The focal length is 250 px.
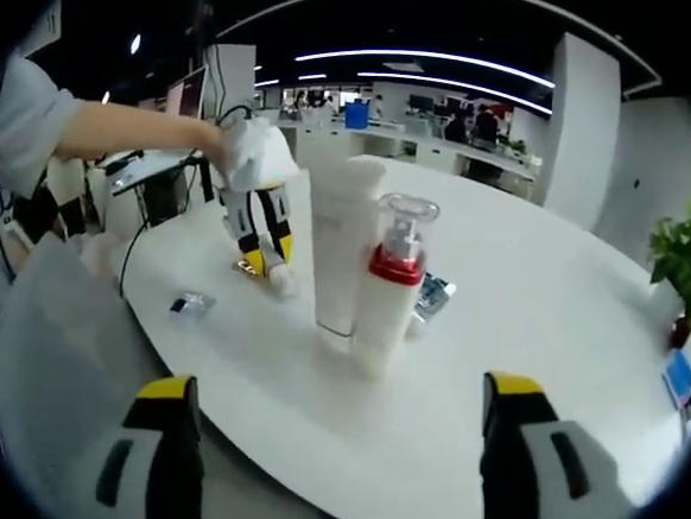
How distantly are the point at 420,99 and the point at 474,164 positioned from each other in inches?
101.17

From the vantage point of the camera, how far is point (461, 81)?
365.8 centimetres

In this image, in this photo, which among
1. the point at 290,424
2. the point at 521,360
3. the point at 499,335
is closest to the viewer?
the point at 290,424

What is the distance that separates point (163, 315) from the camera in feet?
0.845

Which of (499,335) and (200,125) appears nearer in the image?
(200,125)

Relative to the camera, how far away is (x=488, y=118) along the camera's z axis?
2.890 metres

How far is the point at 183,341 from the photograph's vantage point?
232mm

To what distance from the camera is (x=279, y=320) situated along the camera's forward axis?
277 mm

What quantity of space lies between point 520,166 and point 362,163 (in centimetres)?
307.8

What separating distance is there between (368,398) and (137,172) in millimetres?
714

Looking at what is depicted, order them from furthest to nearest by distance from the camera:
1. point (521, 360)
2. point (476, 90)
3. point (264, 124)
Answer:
point (476, 90) → point (521, 360) → point (264, 124)

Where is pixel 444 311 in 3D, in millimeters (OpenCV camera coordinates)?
(129, 67, 301)

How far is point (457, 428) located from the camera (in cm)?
17.2

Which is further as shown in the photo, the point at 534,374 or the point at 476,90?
the point at 476,90

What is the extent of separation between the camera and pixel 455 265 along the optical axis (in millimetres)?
393

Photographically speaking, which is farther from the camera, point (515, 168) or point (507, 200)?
point (515, 168)

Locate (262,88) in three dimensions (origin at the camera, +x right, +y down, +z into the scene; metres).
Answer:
(-1.769, -3.750, 4.287)

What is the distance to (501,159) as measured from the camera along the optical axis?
91.47 inches

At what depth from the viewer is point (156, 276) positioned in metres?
0.320

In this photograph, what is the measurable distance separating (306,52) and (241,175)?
5.360 m

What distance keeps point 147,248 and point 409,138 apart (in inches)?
99.13

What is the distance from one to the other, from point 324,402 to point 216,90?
441.2 cm

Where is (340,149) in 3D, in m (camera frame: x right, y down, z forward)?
(-0.055, -1.229, 2.582)
